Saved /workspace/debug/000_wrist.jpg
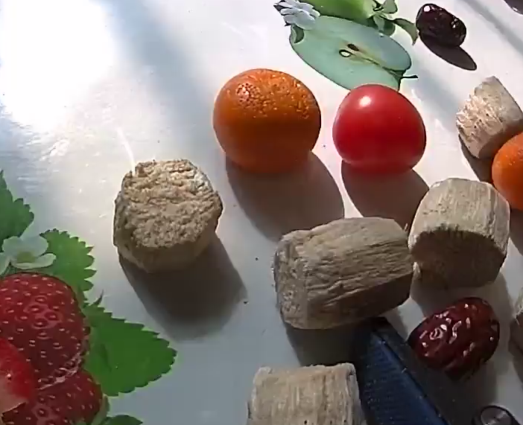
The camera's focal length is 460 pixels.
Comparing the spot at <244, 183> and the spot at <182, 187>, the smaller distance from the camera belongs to the spot at <182, 187>.
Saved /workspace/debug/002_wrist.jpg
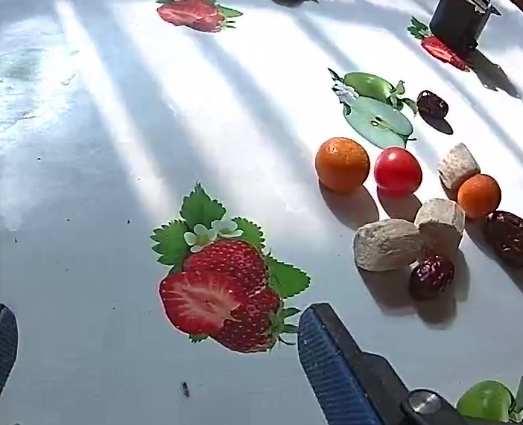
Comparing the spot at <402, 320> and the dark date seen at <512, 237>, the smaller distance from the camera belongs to the spot at <402, 320>.
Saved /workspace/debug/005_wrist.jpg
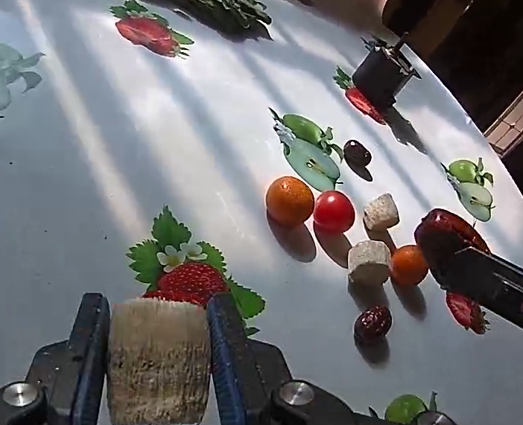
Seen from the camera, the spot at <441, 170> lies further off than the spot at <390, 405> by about 26 cm.
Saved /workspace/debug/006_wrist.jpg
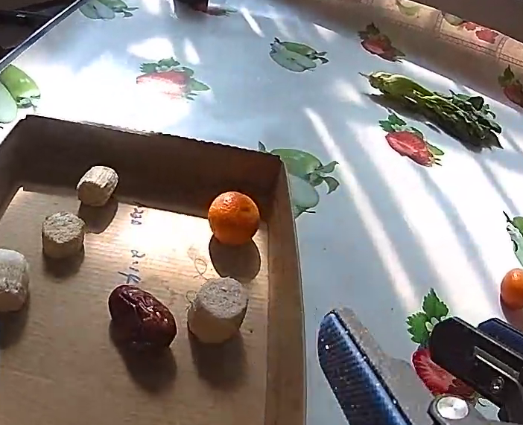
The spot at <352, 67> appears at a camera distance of 58 cm.
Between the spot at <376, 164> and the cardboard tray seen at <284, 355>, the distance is 24 cm.
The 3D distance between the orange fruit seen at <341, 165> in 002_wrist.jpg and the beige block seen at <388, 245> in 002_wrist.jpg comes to 6 cm.
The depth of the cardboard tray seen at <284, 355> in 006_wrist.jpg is 25 cm.
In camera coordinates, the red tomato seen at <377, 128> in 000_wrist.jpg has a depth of 14 cm.
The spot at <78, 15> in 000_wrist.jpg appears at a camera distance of 18 cm.
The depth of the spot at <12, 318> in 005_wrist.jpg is 17 cm.
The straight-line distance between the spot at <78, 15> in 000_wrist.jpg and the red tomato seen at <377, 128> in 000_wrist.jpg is 14 cm.
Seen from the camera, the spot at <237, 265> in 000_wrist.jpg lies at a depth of 13 cm.
